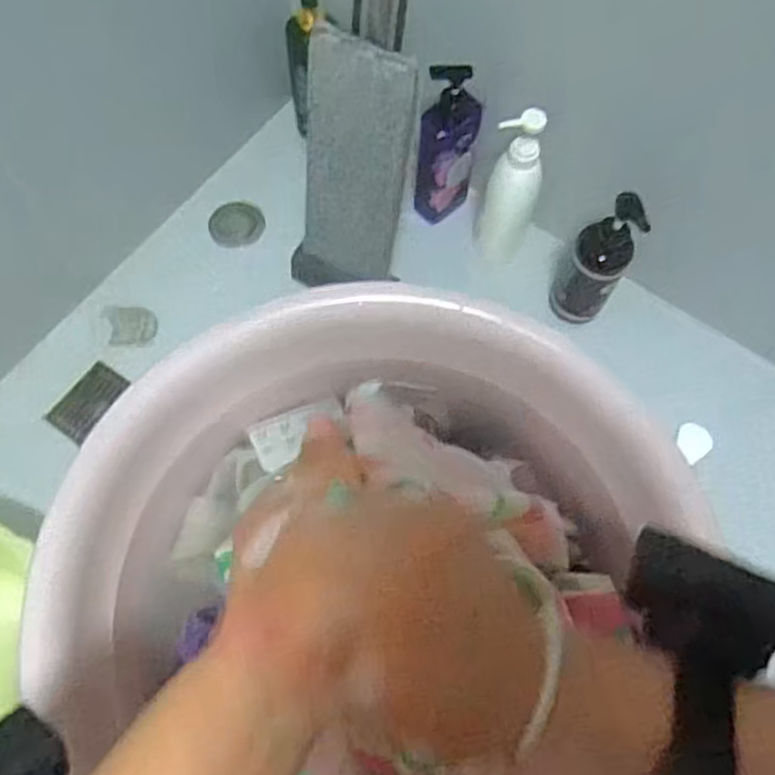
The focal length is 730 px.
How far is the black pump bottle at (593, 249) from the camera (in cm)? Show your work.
Edges: (637, 193), (558, 318)
Real size ≈ 17.9 cm
Apparent size = √((637 − 558)² + (318 − 193)²) = 148 px
Distance = focal length × real size / apparent size = 730 × 17.9 / 148 = 88.3 cm
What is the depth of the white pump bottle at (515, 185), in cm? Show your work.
Edges: (530, 107), (494, 263)
Real size ≈ 20.1 cm
Apparent size = √((530 − 494)² + (263 − 107)²) = 160 px
Distance = focal length × real size / apparent size = 730 × 20.1 / 160 = 91.7 cm
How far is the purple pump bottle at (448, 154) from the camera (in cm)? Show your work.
Edges: (460, 64), (434, 223)
Real size ≈ 20.5 cm
Apparent size = √((460 − 434)² + (223 − 64)²) = 161 px
Distance = focal length × real size / apparent size = 730 × 20.5 / 161 = 93.0 cm
